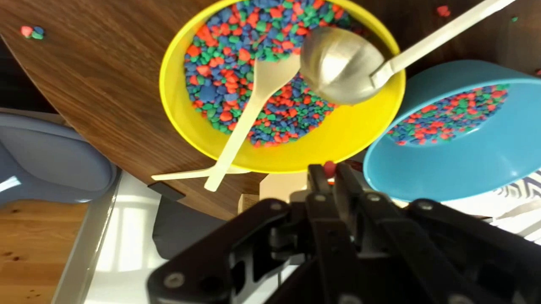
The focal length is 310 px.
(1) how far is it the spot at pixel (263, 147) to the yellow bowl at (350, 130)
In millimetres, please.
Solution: Roughly 85 mm
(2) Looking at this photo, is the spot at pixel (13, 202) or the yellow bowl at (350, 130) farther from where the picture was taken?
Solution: The spot at pixel (13, 202)
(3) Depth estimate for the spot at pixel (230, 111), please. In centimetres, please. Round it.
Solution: Roughly 28 cm
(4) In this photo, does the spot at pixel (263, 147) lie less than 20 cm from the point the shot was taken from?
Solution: No
